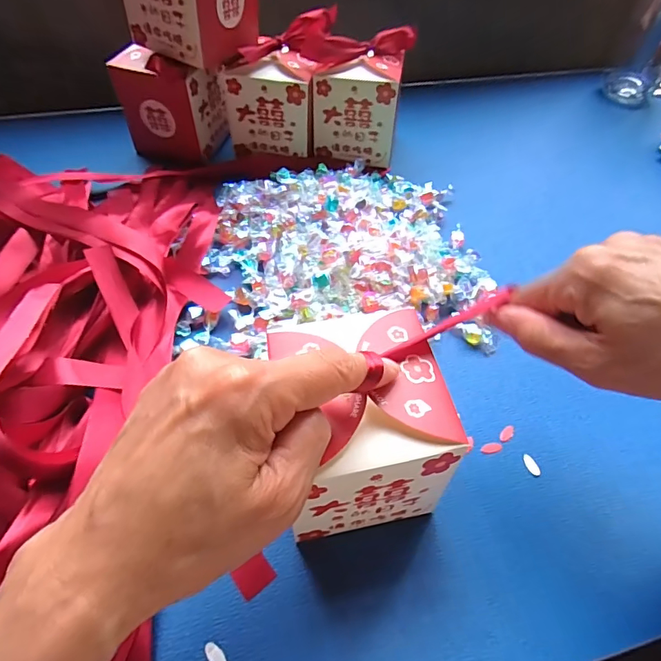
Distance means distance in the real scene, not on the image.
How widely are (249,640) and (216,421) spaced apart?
14.0cm

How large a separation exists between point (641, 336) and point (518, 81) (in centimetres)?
61.9

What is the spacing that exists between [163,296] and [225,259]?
0.071m

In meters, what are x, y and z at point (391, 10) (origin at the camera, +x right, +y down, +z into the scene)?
(0.082, -0.430, 0.599)

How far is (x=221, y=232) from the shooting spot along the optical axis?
1.292 feet

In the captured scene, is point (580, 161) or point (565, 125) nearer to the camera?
point (580, 161)

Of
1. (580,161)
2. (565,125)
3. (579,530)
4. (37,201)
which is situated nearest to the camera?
(579,530)

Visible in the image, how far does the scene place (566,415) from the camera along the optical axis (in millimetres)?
295

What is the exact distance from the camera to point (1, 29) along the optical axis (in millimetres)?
479

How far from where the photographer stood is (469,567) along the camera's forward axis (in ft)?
0.769

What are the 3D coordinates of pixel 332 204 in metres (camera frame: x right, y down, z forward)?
(0.002, -0.104, 0.367)

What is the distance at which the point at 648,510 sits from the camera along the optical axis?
0.826 feet

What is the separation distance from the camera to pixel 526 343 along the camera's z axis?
0.704ft

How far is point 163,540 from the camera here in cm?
13.1

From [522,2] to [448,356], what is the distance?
55.9 centimetres

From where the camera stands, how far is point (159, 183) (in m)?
0.426

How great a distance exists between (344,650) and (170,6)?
46.0cm

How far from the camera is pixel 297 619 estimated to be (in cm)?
21.8

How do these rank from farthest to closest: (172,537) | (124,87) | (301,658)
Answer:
(124,87) > (301,658) > (172,537)

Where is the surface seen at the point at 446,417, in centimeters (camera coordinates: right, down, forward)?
(5.0, 3.8, 19.3)

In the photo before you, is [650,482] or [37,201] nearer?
[650,482]

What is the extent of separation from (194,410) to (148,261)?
0.209 metres

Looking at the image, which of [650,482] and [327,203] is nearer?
[650,482]
